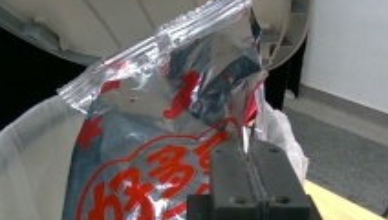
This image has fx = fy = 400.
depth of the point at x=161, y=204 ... 112 millimetres
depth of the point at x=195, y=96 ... 144 millimetres
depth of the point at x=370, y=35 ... 1692 millimetres
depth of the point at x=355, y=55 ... 1773 millimetres
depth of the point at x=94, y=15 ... 256 millimetres
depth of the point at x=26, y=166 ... 277 millimetres
